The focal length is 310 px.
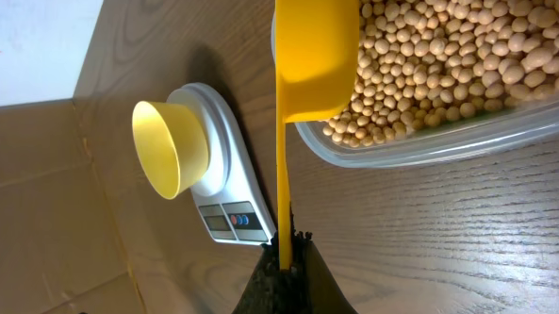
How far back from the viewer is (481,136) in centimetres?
12.9

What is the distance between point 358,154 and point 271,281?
12.0cm

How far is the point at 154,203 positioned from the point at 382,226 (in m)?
0.554

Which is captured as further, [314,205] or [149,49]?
[149,49]

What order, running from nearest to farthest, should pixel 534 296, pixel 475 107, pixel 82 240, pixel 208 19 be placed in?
pixel 475 107
pixel 534 296
pixel 208 19
pixel 82 240

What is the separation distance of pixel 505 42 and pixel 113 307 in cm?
118.4

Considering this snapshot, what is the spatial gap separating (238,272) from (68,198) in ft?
2.512

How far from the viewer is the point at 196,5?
36.7 cm

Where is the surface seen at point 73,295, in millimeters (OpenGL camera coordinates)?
(-622, -420, -921)

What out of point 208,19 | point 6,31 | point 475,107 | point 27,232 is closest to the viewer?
point 475,107

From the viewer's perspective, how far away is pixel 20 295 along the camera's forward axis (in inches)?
33.36

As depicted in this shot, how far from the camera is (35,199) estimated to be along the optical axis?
900mm

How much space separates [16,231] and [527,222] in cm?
113.9

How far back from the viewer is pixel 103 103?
756 mm

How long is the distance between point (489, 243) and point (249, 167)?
23.7 cm

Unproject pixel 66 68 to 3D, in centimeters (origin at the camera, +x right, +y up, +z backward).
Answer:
(-55.8, 23.2, -79.7)

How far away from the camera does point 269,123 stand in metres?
0.329

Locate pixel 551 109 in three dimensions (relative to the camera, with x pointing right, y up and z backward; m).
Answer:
(0.100, 0.017, -0.111)

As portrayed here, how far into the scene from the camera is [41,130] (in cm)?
93.8

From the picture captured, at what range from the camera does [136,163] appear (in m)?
0.691

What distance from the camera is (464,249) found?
21.6 cm

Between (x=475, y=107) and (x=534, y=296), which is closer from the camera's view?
(x=475, y=107)

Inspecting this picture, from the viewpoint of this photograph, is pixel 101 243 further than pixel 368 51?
Yes
